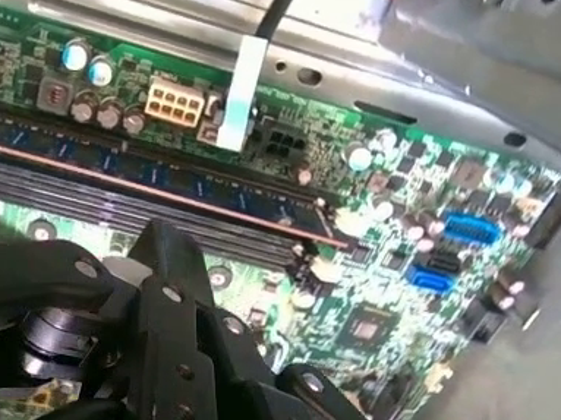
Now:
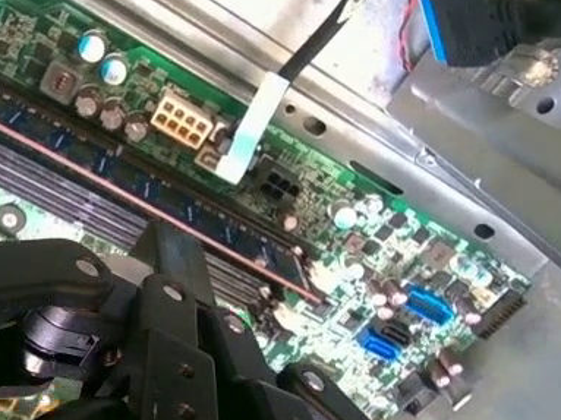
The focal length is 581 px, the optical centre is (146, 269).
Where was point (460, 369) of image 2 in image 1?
[522, 286]
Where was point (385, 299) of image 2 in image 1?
[422, 231]
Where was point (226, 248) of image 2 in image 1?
[245, 215]
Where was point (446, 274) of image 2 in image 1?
[482, 192]
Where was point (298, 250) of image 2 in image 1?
[320, 202]
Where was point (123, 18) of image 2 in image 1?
[100, 21]
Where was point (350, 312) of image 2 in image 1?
[392, 252]
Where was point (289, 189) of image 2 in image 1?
[294, 144]
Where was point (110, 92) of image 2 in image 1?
[104, 94]
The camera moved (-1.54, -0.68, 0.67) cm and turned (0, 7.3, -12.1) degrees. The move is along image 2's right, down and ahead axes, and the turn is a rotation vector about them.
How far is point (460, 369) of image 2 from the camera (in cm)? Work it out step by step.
In image 1: (522, 286)
Lens distortion: small
With the camera's turn undone = (522, 286) rotated by (0, -7.3, 12.1) degrees = (414, 350)
Parallax in x = 414 - 460 = -46 px
Pixels from centre = 414 - 146 = 268 px
Depth = (focal length · move right - pixels from centre · move ahead) / parallax = (581 · (-1.54) - 268 · 0.67) / (-46) = (-894.74 - 179.56) / (-46) = -1074.3 / (-46) = 23.4 cm
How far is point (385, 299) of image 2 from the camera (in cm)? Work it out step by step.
In image 1: (422, 231)
Lens distortion: small
With the camera's turn undone = (422, 231) rotated by (0, -7.3, 12.1) degrees = (338, 281)
Parallax in x = 338 - 385 = -47 px
Pixels from centre = 338 - 146 = 192 px
Depth = (focal length · move right - pixels from centre · move ahead) / parallax = (581 · (-1.54) - 192 · 0.67) / (-47) = (-894.74 - 128.64) / (-47) = -1023.38 / (-47) = 21.8 cm
